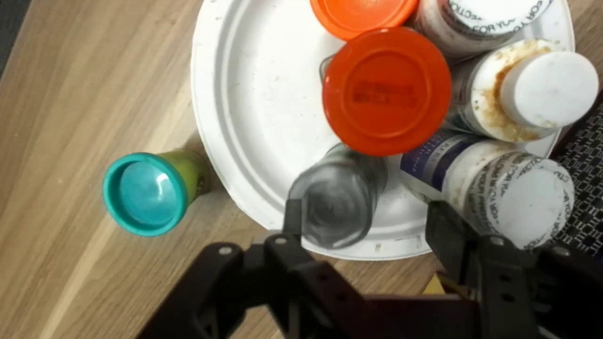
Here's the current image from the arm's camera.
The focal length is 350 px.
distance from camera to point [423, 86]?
4.5 inches
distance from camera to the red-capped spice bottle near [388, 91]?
4.6 inches
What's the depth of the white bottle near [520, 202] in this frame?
5.0 inches
